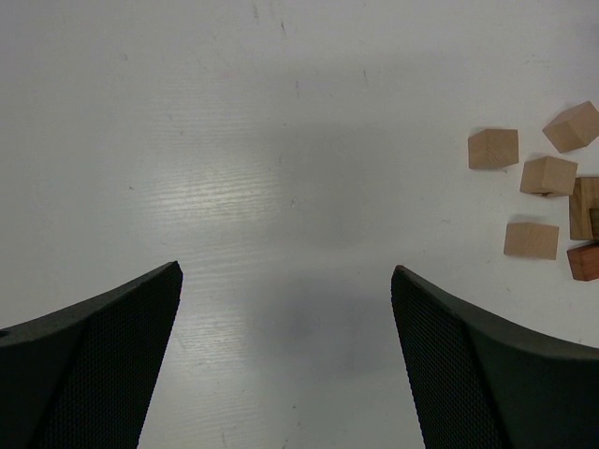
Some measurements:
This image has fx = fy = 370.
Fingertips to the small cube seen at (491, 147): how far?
about 0.258 m
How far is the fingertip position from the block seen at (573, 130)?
about 0.327 m
